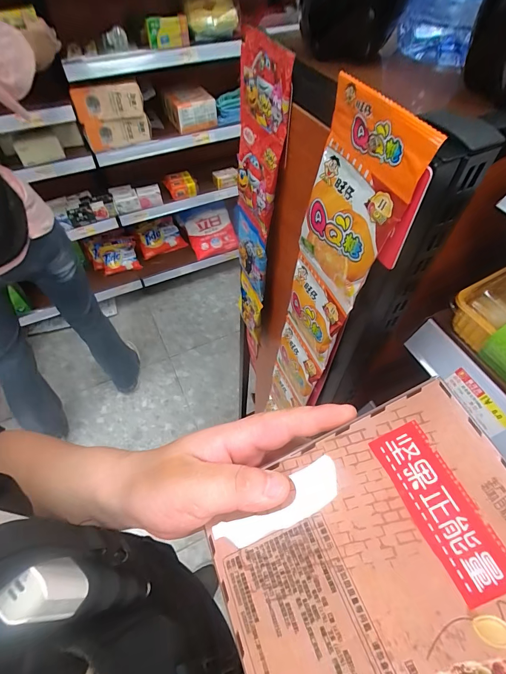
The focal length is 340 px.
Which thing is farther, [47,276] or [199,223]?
[199,223]

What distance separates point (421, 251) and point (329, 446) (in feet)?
0.526

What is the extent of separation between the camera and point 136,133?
1328 millimetres

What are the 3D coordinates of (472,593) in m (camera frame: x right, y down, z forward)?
(0.103, 0.120, 0.158)

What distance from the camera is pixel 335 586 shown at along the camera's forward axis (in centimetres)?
17.6

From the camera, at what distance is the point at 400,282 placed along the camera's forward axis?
27.7 centimetres

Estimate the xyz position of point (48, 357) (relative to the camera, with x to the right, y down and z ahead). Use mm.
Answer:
(-1062, 107, 1765)

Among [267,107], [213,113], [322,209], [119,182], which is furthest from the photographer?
[119,182]

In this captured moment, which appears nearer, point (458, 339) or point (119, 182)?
point (458, 339)

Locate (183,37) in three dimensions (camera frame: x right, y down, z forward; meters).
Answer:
(-0.216, -0.935, 1.058)

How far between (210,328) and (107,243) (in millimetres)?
736

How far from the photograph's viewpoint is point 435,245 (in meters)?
0.257

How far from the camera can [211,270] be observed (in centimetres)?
205.2

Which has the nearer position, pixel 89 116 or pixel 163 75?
pixel 163 75

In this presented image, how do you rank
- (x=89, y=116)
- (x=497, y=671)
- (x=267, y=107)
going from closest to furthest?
(x=497, y=671), (x=267, y=107), (x=89, y=116)

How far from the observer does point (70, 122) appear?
1189 mm

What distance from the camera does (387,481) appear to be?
0.622ft

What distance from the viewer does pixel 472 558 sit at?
16.4 centimetres

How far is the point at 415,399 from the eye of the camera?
0.670 ft

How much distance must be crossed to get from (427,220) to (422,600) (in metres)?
0.217

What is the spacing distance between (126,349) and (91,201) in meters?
0.702

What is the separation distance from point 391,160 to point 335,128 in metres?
0.060

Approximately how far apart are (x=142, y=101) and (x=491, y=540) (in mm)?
1593
